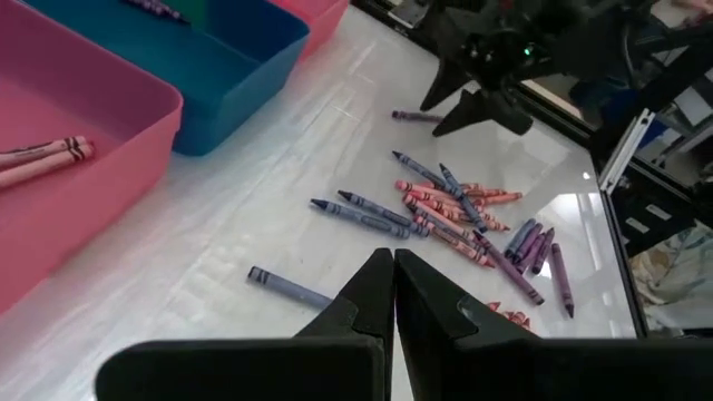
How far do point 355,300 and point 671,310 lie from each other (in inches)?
98.09

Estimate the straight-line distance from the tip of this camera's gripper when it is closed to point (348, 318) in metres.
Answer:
0.046

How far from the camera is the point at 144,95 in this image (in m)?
0.244

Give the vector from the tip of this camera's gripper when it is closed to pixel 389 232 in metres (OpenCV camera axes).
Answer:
(0.017, 0.007, 0.224)

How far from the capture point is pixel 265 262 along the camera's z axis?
0.870ft

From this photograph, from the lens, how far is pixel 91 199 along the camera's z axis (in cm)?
19.8

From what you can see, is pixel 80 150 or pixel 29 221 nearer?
pixel 29 221

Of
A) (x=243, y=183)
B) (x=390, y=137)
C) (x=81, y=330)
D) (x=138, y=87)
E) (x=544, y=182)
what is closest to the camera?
(x=81, y=330)

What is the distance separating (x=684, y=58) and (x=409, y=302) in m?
0.704

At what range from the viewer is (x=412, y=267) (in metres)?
0.091

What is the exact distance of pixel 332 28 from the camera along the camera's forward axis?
513 mm

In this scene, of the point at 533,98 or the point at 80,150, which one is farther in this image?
the point at 533,98

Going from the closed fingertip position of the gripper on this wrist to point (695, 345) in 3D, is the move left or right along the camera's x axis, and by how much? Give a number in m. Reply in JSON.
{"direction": "right", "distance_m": 0.022}

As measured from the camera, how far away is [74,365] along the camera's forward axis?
0.590 feet

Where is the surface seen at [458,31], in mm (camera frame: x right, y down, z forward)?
(103, -180, 375)

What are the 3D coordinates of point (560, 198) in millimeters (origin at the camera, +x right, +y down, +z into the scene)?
(286, -8, 510)

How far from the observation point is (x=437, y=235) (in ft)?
1.186

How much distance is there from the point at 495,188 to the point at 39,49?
17.68 inches

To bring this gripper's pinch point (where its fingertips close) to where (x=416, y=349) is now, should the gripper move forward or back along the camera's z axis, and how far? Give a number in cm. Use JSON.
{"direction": "back", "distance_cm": 3.1}

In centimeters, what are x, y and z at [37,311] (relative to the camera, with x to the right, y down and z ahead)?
(-16.9, 5.6, 18.7)

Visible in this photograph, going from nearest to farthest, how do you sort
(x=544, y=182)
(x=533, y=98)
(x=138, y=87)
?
1. (x=138, y=87)
2. (x=544, y=182)
3. (x=533, y=98)

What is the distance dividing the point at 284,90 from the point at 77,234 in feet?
0.861

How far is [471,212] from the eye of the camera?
376mm

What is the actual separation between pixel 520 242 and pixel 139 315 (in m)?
0.353

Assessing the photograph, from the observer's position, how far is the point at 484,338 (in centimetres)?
5.7

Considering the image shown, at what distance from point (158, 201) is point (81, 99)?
0.094m

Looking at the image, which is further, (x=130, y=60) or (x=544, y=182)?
(x=544, y=182)
